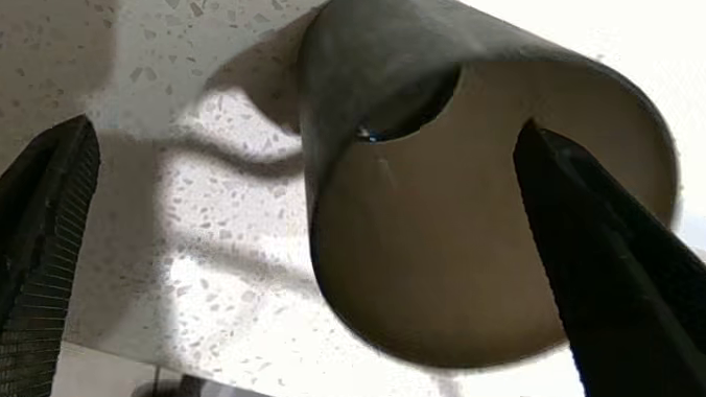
Prompt: For the surface at column 209, row 55 and the surface at column 538, row 304, whose distance to the camera is larger?
Response: The surface at column 209, row 55.

Prompt: For the surface at column 51, row 62 and the surface at column 472, row 387, whose distance to the camera is larger?
Response: The surface at column 472, row 387.

Prompt: For the surface at column 239, row 296 and the surface at column 30, row 87, whose distance to the camera is larger?
Response: The surface at column 239, row 296.

Prompt: The surface at column 311, row 328 from the surface at column 239, row 296, distance? Roughly is fine.
Response: ~37 mm.

Prompt: Tell me if the surface at column 311, row 328 is beyond 500 mm from the camera.
Response: No.

Prompt: Please compute the straight-line distance between the surface at column 472, row 387 and the surface at column 51, row 62. Roughly is fine.
Response: ~237 mm.

Prompt: How far is the surface at column 30, row 87 to the surface at column 209, row 55? Roughly is fine.
Response: ~65 mm.

